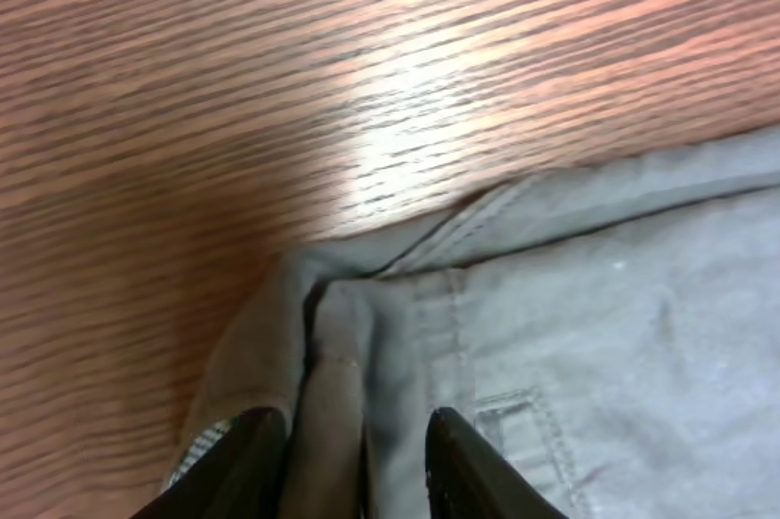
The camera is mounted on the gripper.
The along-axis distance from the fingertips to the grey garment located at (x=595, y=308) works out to 5 centimetres.
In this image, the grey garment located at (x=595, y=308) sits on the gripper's right.
